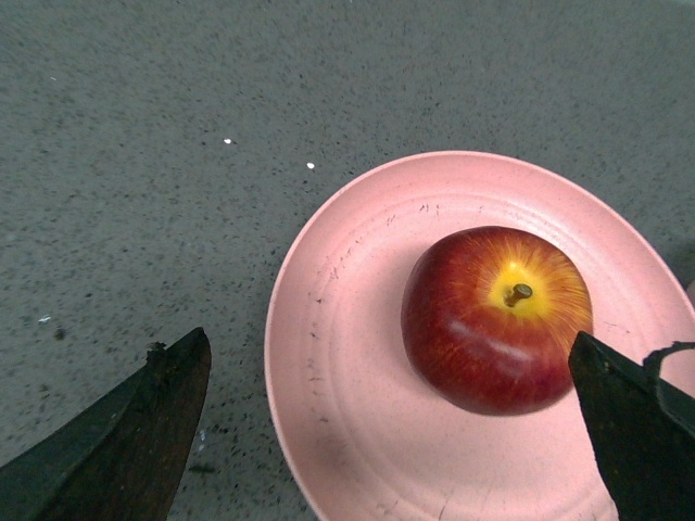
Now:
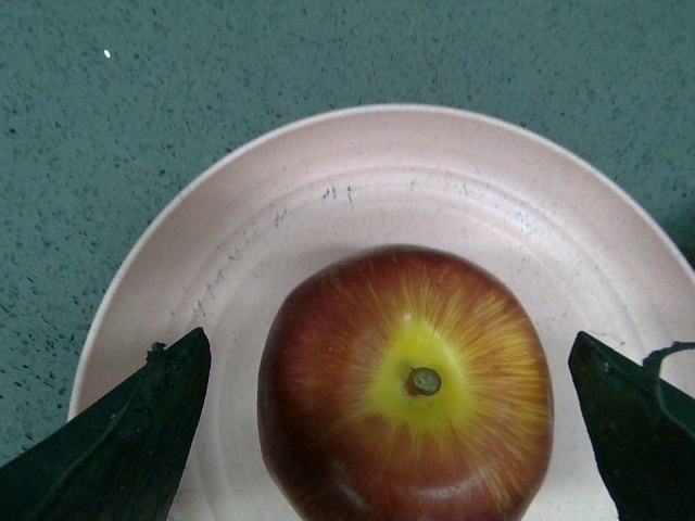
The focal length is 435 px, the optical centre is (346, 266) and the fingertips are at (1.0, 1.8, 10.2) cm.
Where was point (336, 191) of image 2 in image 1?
[428, 207]
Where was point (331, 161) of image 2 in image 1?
[428, 185]
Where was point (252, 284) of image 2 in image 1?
[369, 262]
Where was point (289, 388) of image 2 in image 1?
[446, 286]
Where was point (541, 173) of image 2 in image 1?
[571, 208]
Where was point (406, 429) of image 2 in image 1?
[514, 313]
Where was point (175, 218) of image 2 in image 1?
[332, 206]
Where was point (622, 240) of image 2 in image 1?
[628, 258]
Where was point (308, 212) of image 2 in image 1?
[409, 218]
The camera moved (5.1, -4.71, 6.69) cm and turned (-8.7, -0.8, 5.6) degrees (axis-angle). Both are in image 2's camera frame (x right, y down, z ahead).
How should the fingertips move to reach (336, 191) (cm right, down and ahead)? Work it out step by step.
In image 1: (428, 207)
Lens distortion: small
Without the rotation = (428, 207) rotated by (8.7, 0.8, -5.6) degrees = (428, 129)
Shift in x = 428 - 336 = 92 px
Pixels from centre = 428 - 346 = 82 px
Depth = (focal length * move right - pixels from centre * move ahead) / shift = (435 * 5.1 - 82 * 6.69) / 92 = (2218.5 - 548.58) / 92 = 1669.92 / 92 = 18.2 cm
Right of the camera = (x - centre x) * depth / focal length = (336 - 346) * 18.2 / 435 = -0.4 cm
Down from the camera = (y - centre y) * depth / focal length = (191 - 266) * 18.2 / 435 = -3.1 cm
Offset = (right, down, depth) - fingertips = (-0.4, -3.1, 18.2) - (1.0, 1.8, 10.2) = (-1.4, -4.9, 8.0) cm
Would closing now pinch that exact spot? no
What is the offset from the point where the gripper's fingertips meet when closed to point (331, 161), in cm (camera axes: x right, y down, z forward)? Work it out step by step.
In image 1: (428, 185)
Lens distortion: small
Without the rotation = (428, 185) rotated by (8.7, 0.8, -5.6) degrees = (426, 105)
Shift in x = 426 - 331 = 95 px
Pixels from centre = 426 - 346 = 80 px
Depth = (focal length * move right - pixels from centre * move ahead) / shift = (435 * 5.1 - 80 * 6.69) / 95 = (2218.5 - 535.2) / 95 = 1683.3 / 95 = 17.7 cm
Right of the camera = (x - centre x) * depth / focal length = (331 - 346) * 17.7 / 435 = -0.6 cm
Down from the camera = (y - centre y) * depth / focal length = (161 - 266) * 17.7 / 435 = -4.3 cm
Offset = (right, down, depth) - fingertips = (-0.6, -4.3, 17.7) - (1.0, 1.8, 10.2) = (-1.6, -6.1, 7.5) cm
Would closing now pinch that exact spot? no
